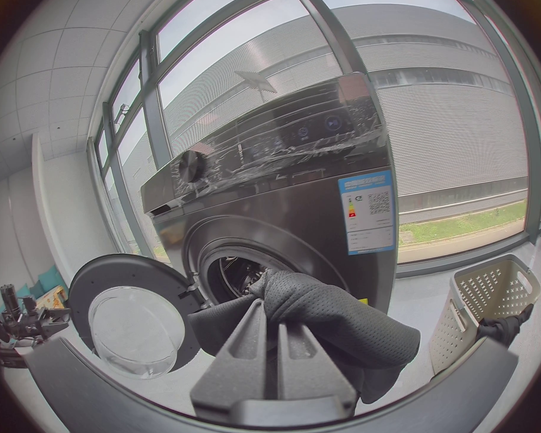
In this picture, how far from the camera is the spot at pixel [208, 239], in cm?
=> About 32.9 cm.
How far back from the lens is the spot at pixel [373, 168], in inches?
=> About 6.3 in.
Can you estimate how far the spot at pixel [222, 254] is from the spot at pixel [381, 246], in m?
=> About 0.294 m.
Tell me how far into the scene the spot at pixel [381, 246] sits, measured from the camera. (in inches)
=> About 7.3 in.
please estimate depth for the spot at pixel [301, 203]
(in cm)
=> About 21.1 cm.
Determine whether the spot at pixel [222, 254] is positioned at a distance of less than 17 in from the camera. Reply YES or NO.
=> YES.
